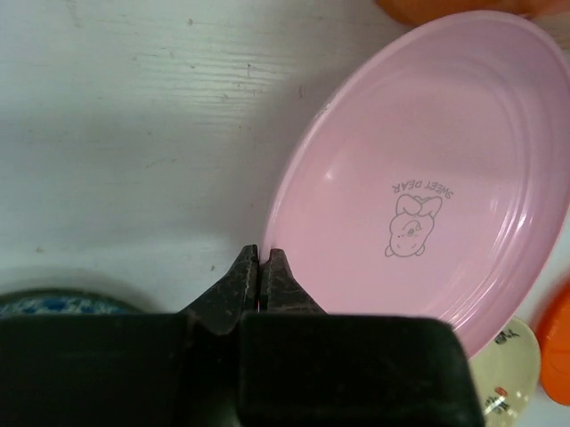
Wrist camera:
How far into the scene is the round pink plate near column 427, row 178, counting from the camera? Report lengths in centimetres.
approximately 18.0 cm
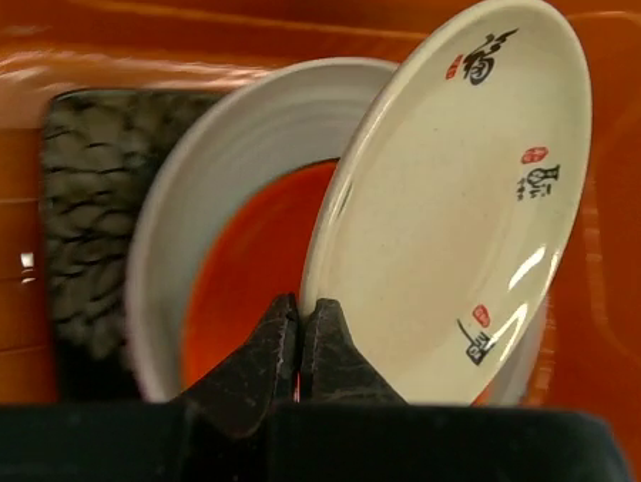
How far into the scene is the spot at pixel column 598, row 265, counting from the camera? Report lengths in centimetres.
approximately 34.0 cm
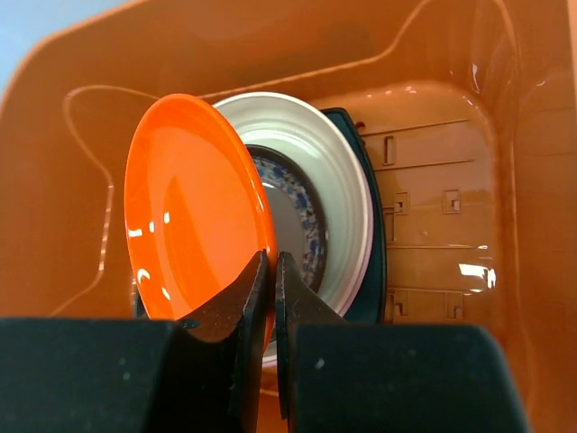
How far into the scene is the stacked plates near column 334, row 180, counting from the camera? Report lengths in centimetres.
approximately 23.3 cm
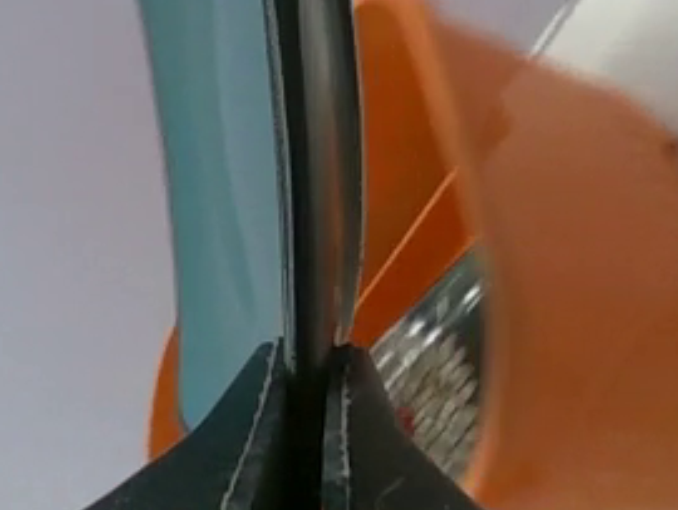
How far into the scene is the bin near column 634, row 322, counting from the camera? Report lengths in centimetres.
approximately 36.6 cm
